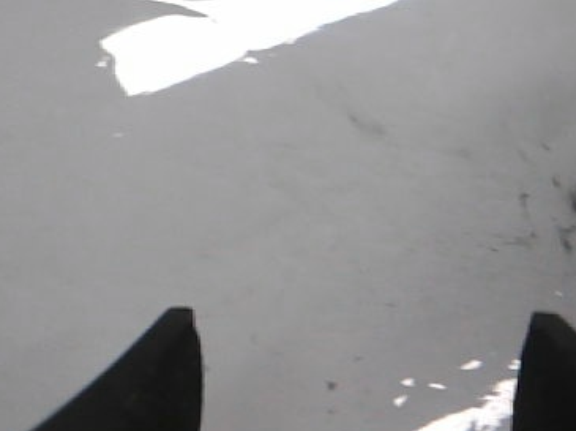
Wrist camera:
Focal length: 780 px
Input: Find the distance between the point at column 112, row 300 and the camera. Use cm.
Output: Around 20.6 centimeters.
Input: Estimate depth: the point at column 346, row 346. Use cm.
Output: Roughly 20.8 centimeters from the viewpoint.
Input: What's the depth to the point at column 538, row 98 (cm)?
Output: Somewhere near 22.8 centimeters.
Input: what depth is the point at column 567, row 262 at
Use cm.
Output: Estimated at 21.8 centimeters.
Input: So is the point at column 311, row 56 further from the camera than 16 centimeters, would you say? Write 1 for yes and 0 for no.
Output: 1
